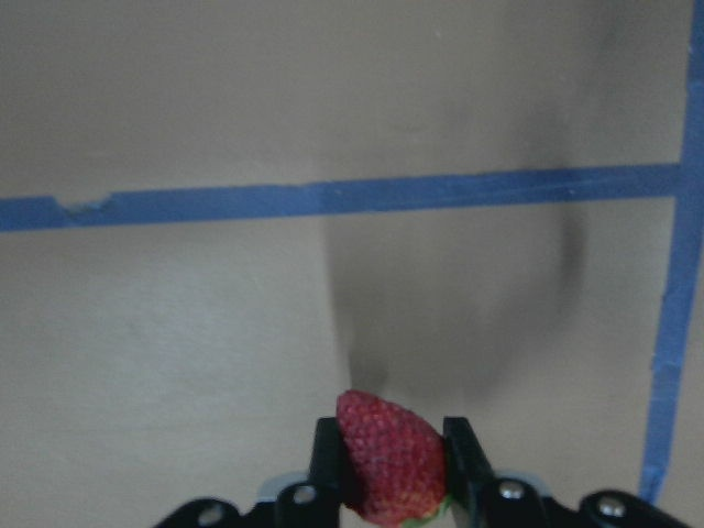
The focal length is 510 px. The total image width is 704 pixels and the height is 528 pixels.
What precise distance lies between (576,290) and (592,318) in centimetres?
1.1

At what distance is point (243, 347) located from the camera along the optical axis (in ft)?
0.540

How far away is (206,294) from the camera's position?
0.524 ft

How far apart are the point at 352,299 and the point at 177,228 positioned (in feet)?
0.189

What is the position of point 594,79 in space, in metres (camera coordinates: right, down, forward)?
(0.069, -0.053, 0.145)

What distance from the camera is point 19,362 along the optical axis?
0.540 ft

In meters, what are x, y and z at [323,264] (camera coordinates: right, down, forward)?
(-0.009, -0.001, 0.158)

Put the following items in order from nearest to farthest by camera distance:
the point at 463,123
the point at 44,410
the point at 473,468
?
the point at 473,468 → the point at 463,123 → the point at 44,410

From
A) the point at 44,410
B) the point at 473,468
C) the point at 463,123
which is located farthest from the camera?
the point at 44,410

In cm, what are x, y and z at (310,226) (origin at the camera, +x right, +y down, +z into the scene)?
(-1.3, -1.2, 15.5)

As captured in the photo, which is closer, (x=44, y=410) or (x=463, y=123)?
(x=463, y=123)

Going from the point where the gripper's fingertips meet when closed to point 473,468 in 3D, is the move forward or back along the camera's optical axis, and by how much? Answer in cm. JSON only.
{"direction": "back", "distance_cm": 3.5}

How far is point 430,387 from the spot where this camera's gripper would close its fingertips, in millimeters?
24

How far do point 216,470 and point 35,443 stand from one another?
0.061m

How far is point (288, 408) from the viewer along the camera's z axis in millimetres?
171

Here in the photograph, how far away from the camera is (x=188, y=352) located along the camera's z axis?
0.165 metres

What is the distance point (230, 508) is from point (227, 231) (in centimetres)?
7.9

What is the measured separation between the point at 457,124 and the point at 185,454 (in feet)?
0.459

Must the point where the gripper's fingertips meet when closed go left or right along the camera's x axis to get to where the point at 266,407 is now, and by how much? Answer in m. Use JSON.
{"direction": "left", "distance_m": 0.041}

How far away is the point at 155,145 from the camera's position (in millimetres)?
147

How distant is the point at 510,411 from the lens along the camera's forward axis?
173 millimetres

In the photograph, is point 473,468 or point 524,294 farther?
point 524,294

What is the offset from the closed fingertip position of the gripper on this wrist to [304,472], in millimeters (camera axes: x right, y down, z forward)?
(-29, 14, 17)

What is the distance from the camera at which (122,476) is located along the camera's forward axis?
0.177 m

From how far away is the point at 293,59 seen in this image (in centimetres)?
14.2
